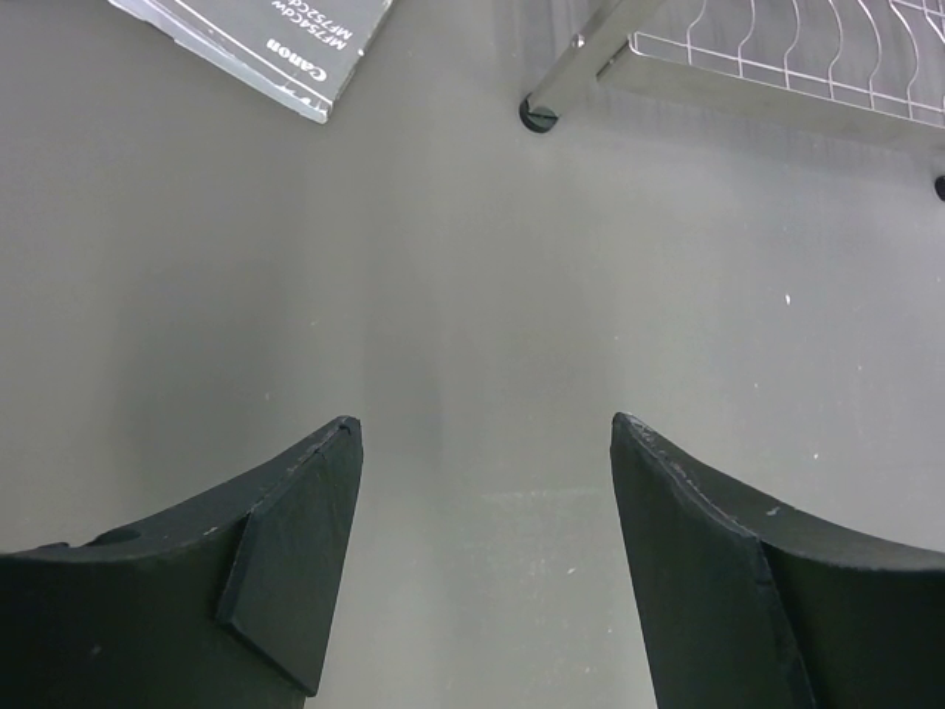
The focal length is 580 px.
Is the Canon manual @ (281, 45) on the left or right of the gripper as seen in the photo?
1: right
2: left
2
